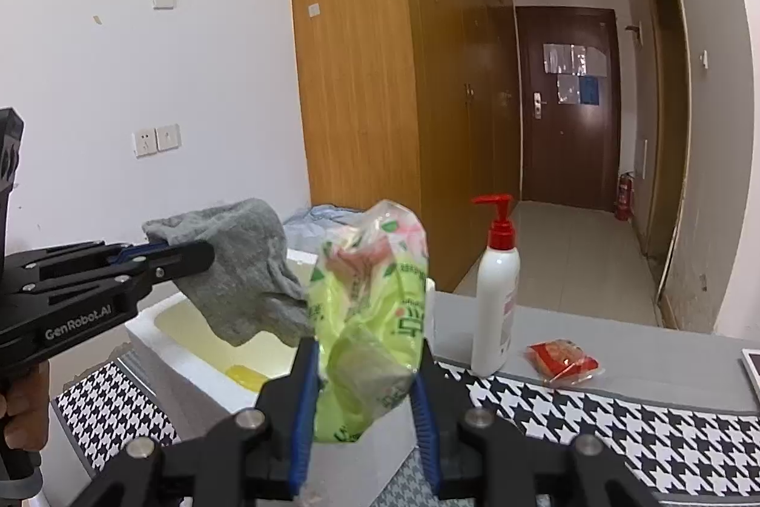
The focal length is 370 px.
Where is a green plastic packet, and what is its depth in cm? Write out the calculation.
Location: (367, 319)
Edges: (313, 322), (424, 322)
Size in the image = 424 - 313 = 111 px
Real size ~ 3.6 cm
Depth = focal length * real size / size in the image = 370 * 3.6 / 111 = 12.0 cm
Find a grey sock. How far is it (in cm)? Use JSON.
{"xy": [241, 276], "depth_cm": 22.7}
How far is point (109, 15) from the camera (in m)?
0.800
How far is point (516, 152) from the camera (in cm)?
329.7
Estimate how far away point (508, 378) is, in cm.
37.9
